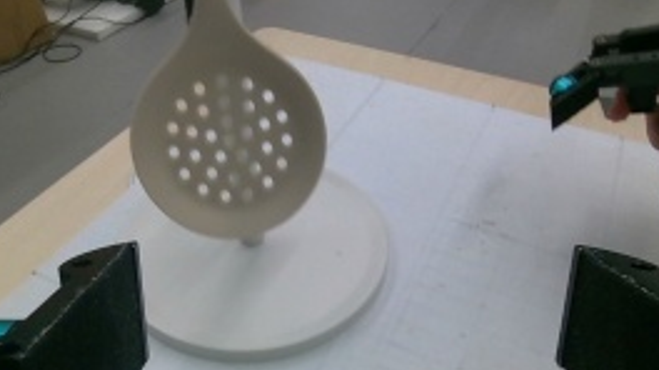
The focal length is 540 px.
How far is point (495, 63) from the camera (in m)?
1.956
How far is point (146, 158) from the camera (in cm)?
27.8
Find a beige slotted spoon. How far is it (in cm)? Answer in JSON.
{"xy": [228, 128], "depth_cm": 27.8}
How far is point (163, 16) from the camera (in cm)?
226.4
